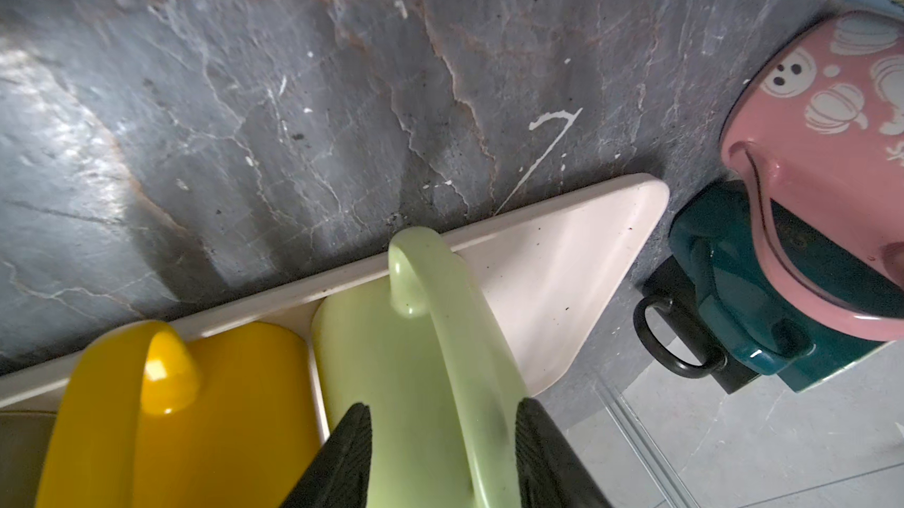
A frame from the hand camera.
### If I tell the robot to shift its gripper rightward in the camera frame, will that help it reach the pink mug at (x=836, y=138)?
yes

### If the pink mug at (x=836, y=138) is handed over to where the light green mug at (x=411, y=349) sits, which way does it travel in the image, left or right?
left

